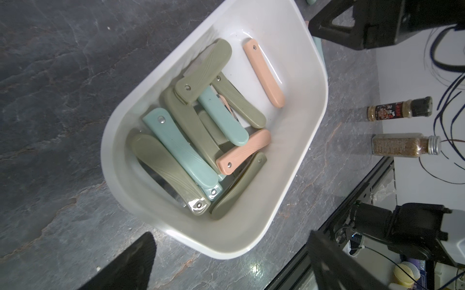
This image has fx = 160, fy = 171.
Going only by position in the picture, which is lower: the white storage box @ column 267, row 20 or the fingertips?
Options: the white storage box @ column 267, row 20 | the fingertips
the fingertips
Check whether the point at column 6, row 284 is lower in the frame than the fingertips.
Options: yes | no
yes
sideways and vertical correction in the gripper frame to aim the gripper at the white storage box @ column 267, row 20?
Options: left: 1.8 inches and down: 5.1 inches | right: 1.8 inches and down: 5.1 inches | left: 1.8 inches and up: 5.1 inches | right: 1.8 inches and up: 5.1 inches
right: 1.8 inches and up: 5.1 inches
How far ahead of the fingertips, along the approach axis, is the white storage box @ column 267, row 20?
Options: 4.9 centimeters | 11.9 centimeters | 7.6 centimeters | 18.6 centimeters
18.6 centimeters
